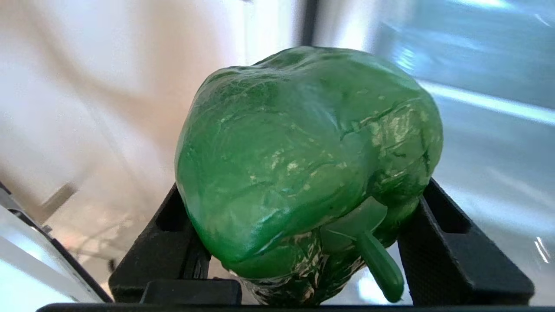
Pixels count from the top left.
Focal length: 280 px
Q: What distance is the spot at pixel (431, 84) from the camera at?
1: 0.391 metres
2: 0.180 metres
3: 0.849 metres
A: 1
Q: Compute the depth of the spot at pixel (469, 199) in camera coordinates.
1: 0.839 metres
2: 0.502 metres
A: 2
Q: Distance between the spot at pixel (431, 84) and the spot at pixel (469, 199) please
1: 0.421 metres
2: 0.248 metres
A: 2
